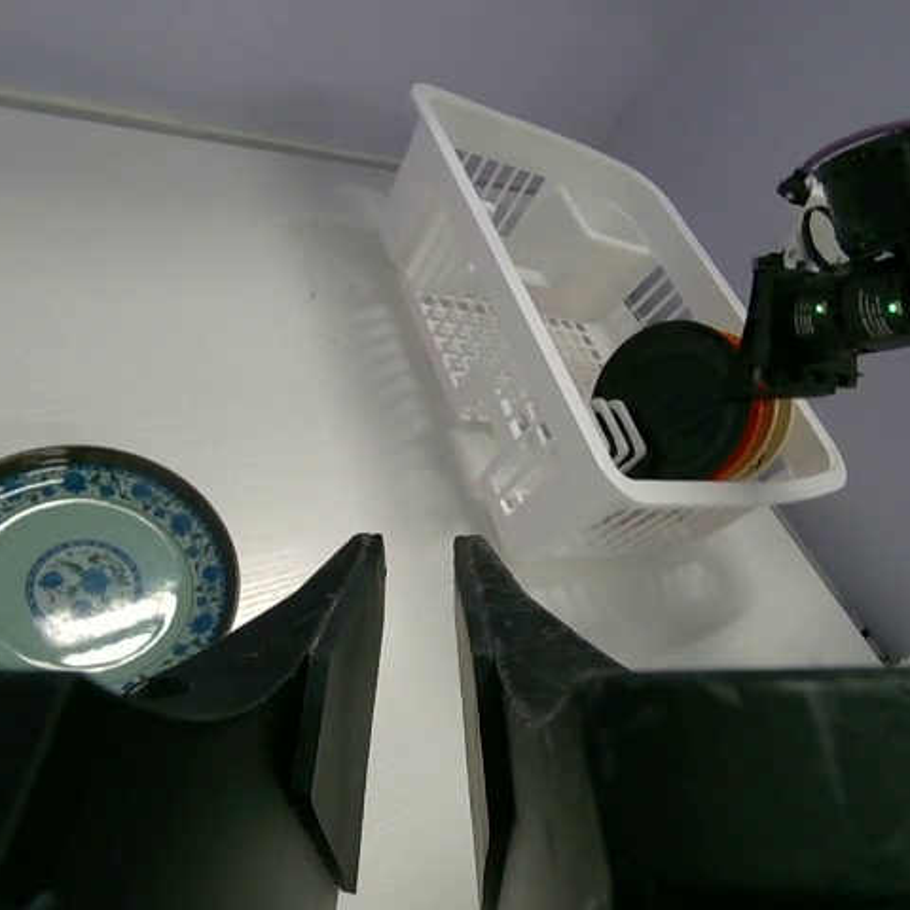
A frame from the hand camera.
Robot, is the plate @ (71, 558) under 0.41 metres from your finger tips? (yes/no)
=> Yes
